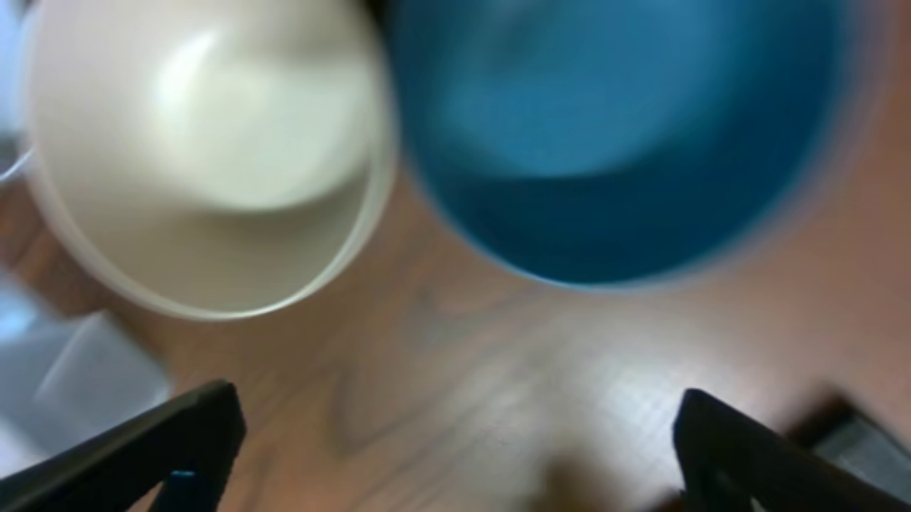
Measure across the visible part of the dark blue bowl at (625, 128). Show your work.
Actual size ~ 15.9 cm
Edges: (404, 142), (819, 142)
Apparent size = 819 - 404 = 415 px
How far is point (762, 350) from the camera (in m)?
0.244
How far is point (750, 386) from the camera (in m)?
0.248
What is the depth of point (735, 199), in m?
0.187
